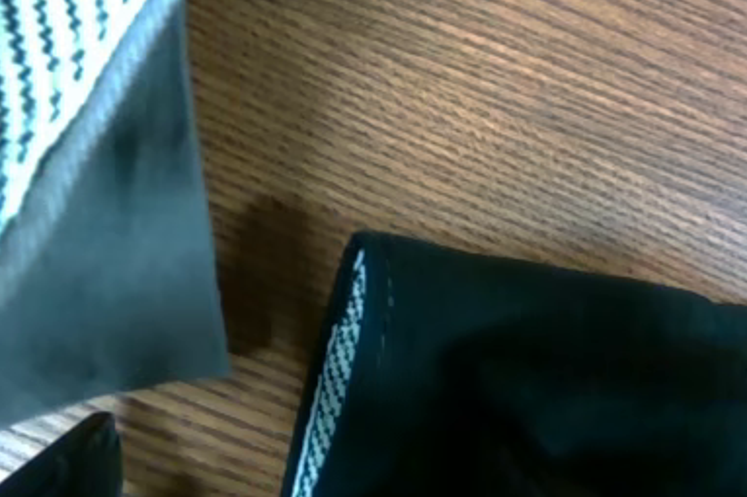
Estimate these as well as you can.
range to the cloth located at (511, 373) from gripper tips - 0.034 meters
